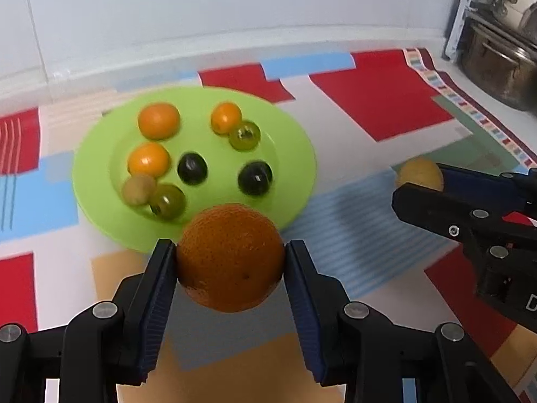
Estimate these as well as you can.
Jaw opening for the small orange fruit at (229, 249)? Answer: Somewhere near 1.4 inches.
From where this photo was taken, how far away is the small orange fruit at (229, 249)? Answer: 3.9 inches, roughly.
